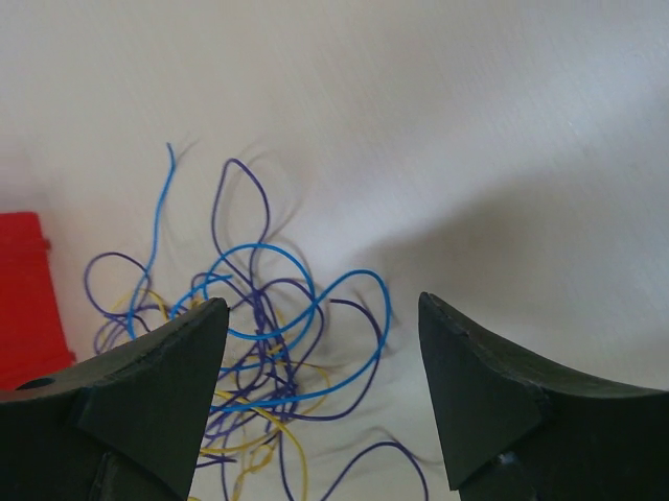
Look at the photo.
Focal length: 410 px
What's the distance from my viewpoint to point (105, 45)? 248 mm
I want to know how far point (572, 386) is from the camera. 69 mm
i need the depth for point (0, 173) 316 mm
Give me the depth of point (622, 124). 148 mm
